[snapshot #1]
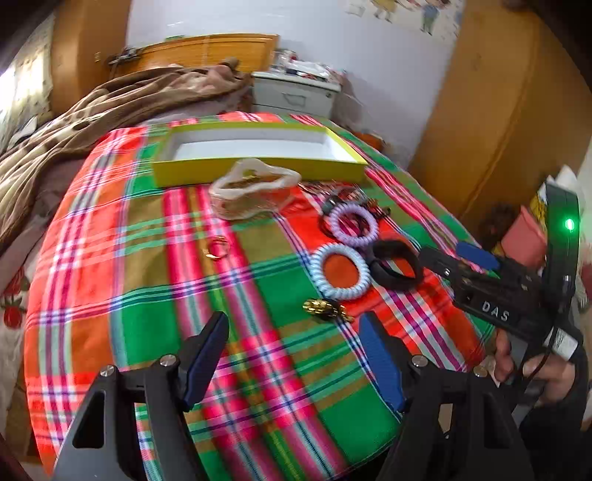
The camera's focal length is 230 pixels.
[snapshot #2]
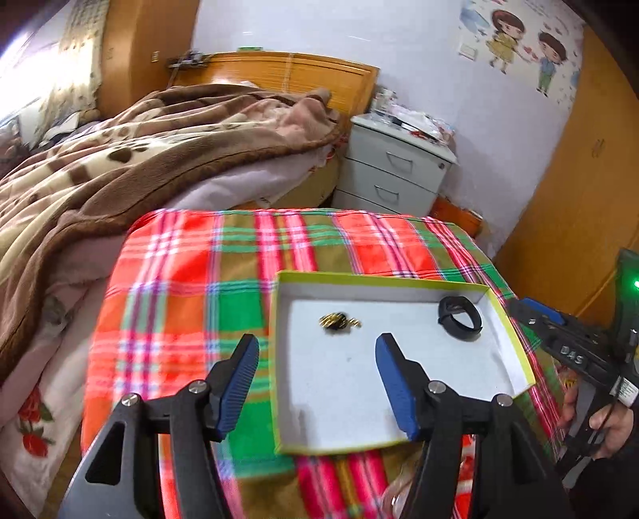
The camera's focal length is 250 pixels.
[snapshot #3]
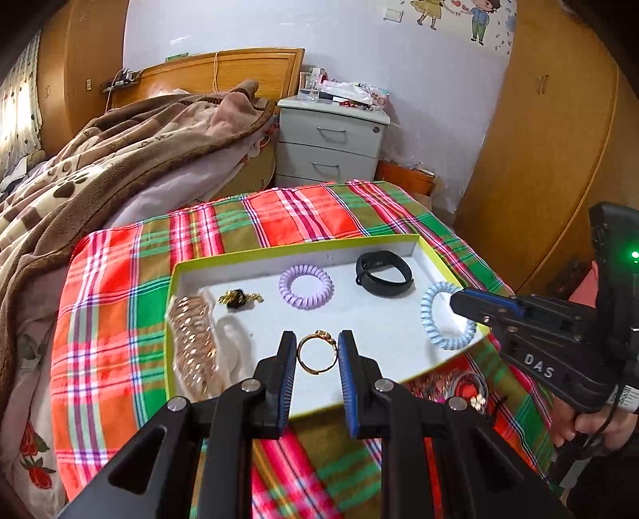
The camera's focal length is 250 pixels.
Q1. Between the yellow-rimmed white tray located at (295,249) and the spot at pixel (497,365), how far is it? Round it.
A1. 26 centimetres

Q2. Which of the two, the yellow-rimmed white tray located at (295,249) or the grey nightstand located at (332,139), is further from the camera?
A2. The grey nightstand

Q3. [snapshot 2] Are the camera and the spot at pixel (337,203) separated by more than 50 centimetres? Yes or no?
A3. Yes

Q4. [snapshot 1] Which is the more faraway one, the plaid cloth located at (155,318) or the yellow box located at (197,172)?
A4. The yellow box

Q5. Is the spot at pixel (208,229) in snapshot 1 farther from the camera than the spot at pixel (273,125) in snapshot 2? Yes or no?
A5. No

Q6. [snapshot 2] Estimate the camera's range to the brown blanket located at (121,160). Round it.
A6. 45 centimetres

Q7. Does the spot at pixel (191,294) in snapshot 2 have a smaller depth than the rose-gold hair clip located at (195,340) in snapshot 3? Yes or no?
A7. No

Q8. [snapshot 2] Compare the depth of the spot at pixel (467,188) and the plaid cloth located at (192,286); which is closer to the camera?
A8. The plaid cloth located at (192,286)

